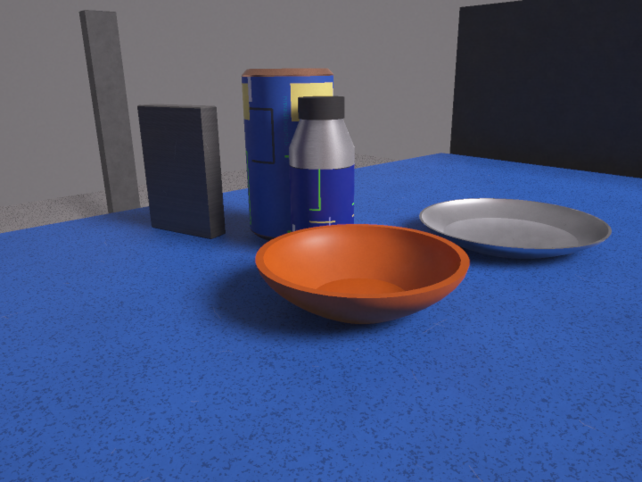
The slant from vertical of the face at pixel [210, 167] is 0°.
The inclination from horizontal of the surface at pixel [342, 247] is 46°.
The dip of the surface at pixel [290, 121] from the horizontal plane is 90°.
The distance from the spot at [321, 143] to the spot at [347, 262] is 0.076 meters.
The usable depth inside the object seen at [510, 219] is 0.012 meters.
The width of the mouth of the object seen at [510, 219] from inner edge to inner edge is 0.127 meters.
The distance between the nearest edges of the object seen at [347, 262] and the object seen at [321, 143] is 0.008 meters.
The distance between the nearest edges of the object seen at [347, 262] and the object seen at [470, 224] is 0.038 meters.
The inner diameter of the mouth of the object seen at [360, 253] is 0.103 meters.
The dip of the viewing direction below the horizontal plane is 18°.
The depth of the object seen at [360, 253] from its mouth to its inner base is 0.025 meters.
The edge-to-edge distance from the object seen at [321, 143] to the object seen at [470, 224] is 0.052 meters.
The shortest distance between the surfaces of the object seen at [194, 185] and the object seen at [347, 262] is 0.097 meters.
